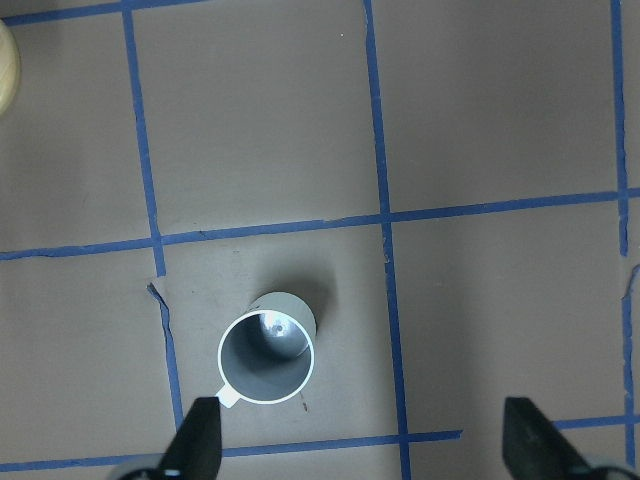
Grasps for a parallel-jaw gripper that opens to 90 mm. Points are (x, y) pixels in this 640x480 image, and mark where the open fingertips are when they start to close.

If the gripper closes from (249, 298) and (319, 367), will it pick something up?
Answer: Yes

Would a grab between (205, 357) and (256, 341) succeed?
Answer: Yes

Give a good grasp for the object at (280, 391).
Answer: [[225, 326], [316, 365]]

